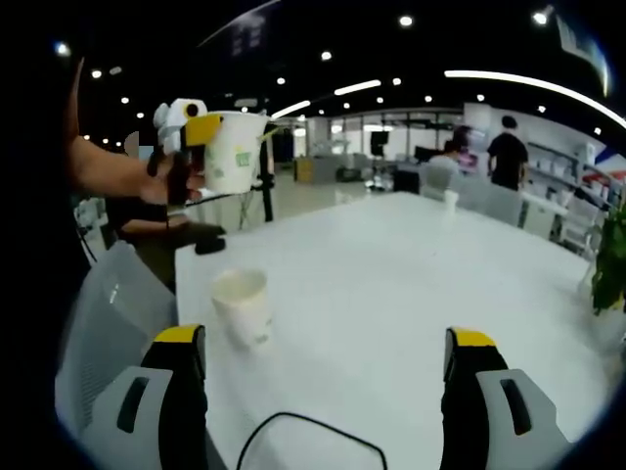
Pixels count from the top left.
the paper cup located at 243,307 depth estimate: 21.3 centimeters
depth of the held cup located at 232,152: 16.8 centimeters
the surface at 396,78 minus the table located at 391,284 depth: 278.9 centimeters
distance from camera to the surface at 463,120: 355.7 centimeters
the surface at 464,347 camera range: 7.2 centimeters
